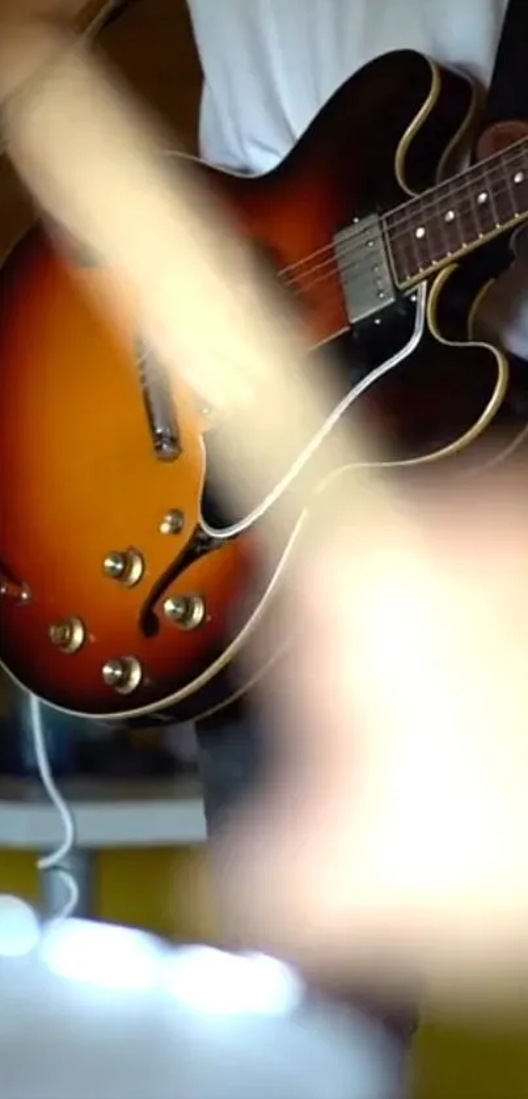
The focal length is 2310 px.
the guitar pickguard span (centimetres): 21
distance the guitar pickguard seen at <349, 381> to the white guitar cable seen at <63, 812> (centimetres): 50
